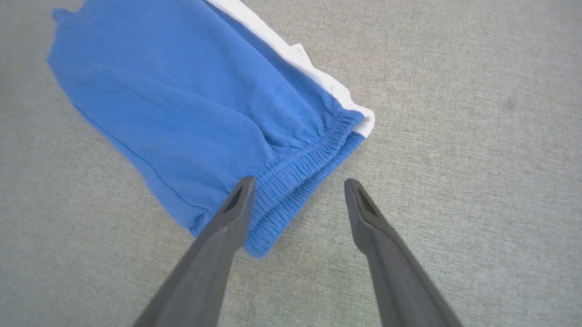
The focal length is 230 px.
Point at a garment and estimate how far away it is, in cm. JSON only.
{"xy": [183, 77], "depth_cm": 17.0}
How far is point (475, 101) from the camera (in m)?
0.16
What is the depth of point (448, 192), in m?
0.14
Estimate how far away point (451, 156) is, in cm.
14.9
